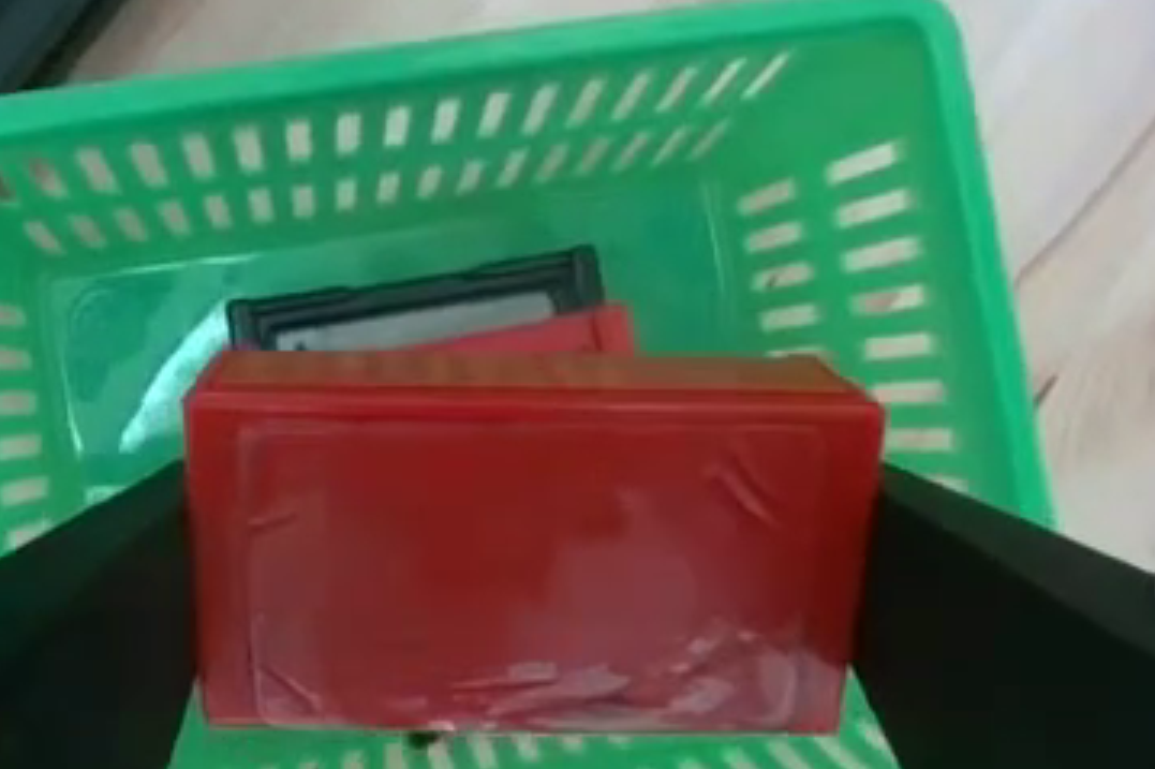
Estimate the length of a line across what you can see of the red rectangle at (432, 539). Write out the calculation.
Actual size: about 6.1 cm
Opposite edges: (195, 536), (864, 547)
Apparent size = sqrt((864 - 195)^2 + (547 - 536)^2) = 669 px
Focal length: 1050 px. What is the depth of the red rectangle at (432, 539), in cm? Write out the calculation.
Depth = focal length * actual size / apparent size = 1050 * 6.1 / 669 = 9.6 cm
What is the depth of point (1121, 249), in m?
0.206
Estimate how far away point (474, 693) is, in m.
0.096
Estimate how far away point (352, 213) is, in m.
0.175
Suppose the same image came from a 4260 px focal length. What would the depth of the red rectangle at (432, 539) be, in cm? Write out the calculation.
Depth = focal length * actual size / apparent size = 4260 * 6.1 / 669 = 38.8 cm
